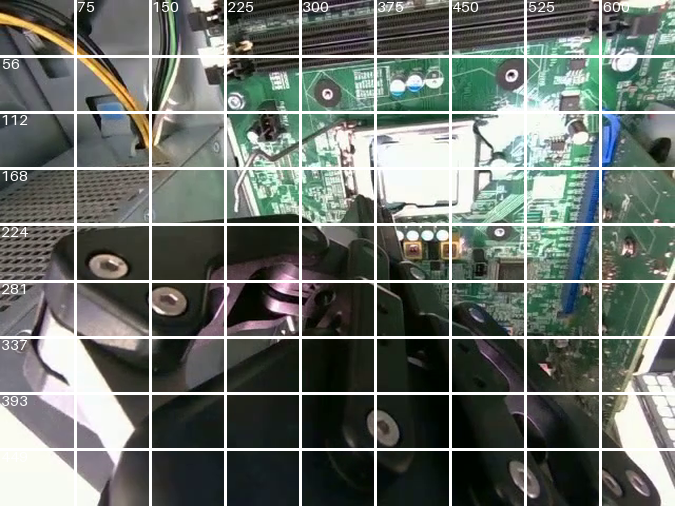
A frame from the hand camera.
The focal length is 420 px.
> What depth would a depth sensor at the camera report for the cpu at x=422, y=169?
0.188 m
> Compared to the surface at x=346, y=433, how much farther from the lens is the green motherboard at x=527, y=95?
0.105 m
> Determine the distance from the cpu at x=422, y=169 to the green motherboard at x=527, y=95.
0.051 m
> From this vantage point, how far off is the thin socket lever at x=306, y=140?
0.195 m
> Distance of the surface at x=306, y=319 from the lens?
0.114 m
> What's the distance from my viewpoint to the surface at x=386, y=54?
0.161 m
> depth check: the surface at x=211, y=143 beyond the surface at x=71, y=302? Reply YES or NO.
YES
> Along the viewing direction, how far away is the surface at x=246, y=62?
0.170 m
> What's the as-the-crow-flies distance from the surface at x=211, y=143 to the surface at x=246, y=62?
0.045 m
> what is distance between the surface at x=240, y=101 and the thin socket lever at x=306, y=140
0.034 m
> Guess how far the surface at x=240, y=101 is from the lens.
0.189 m
